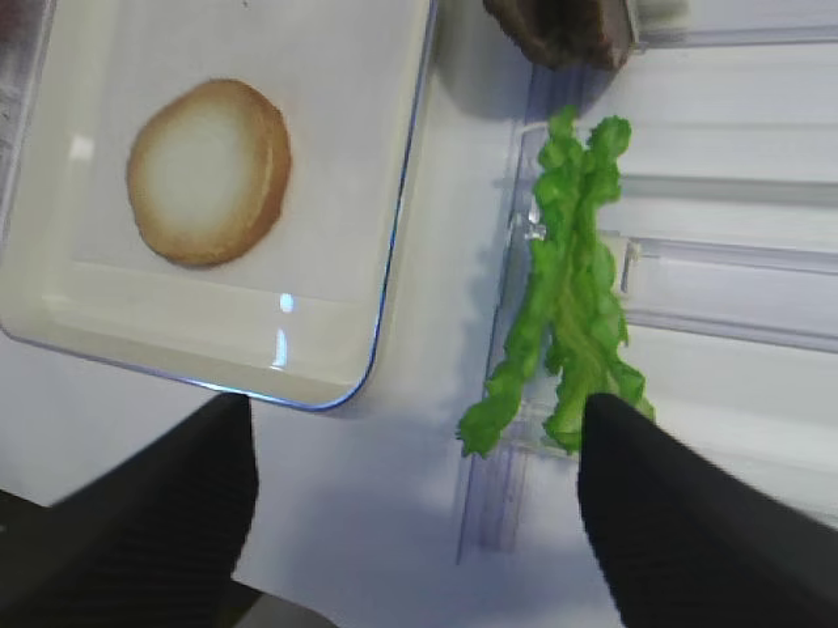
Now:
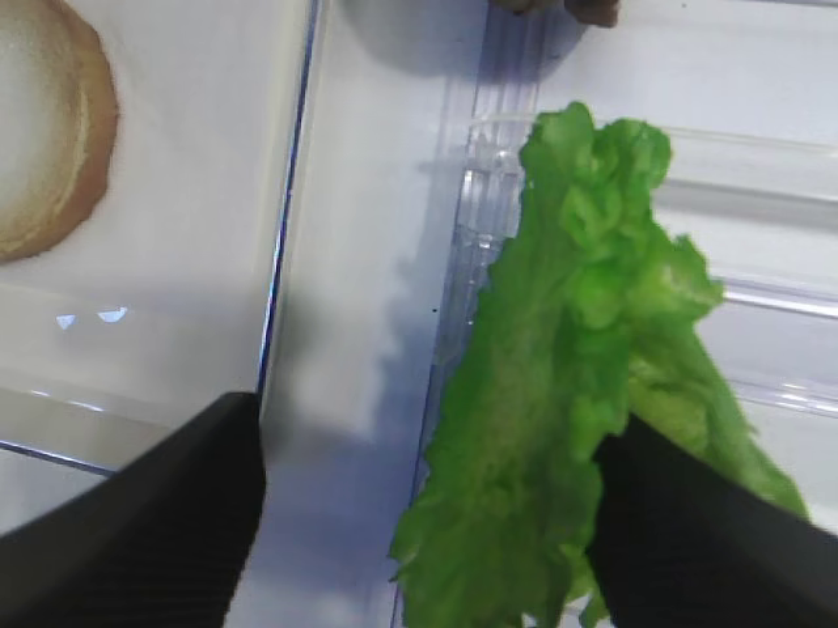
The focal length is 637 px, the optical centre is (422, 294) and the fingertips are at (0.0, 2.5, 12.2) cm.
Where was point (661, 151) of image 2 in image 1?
[624, 131]
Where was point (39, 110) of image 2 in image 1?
[241, 161]
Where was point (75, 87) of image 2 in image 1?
[265, 145]
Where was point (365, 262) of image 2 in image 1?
[455, 252]
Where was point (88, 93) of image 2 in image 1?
[273, 148]
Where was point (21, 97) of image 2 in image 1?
[230, 154]
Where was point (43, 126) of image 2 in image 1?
[243, 171]
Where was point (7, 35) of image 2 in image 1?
[225, 117]
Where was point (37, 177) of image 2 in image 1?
[237, 204]
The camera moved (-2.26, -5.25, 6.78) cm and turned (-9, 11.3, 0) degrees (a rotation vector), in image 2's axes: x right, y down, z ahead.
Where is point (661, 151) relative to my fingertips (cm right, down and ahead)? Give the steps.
In image 1: (624, 131)
Lens distortion: small
With the camera's turn undone = (624, 131) rotated by (9, -11.3, 0) degrees = (499, 28)
Parallax in x = 499 - 661 = -162 px
Pixels from centre = 499 - 422 = 77 px
Depth = (focal length · move right - pixels from centre · move ahead) / parallax = (637 · (-2.26) - 77 · 6.78) / (-162) = (-1439.62 - 522.06) / (-162) = -1961.68 / (-162) = 12.1 cm
Right of the camera = (x - centre x) · depth / focal length = (661 - 422) · 12.1 / 637 = 4.5 cm
Down from the camera = (y - centre y) · depth / focal length = (151 - 294) · 12.1 / 637 = -2.7 cm
From the fingertips = (right, down, depth) - fingertips = (4.5, -2.7, 12.1) - (0.0, 2.5, 12.2) = (4.5, -5.2, -0.1) cm
Is that point where the fingertips would close? no
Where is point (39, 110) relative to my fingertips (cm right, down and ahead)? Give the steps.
In image 1: (241, 161)
Lens distortion: small
With the camera's turn undone = (241, 161) rotated by (9, -11.3, 0) degrees = (82, 36)
Parallax in y = 36 - 110 = -74 px
Pixels from centre = 36 - 294 = -258 px
Depth = (focal length · move down - pixels from centre · move ahead) / parallax = (637 · (-5.25) - (-258) · 6.78) / (-74) = (-3344.25 - (-1749.24)) / (-74) = -1595.01 / (-74) = 21.6 cm
Right of the camera ≈ -12.9 cm
Down from the camera ≈ -6.1 cm
From the fingertips = (right, down, depth) - fingertips = (-12.9, -6.1, 21.6) - (0.0, 2.5, 12.2) = (-12.9, -8.6, 9.4) cm
Is that point where the fingertips would close? no
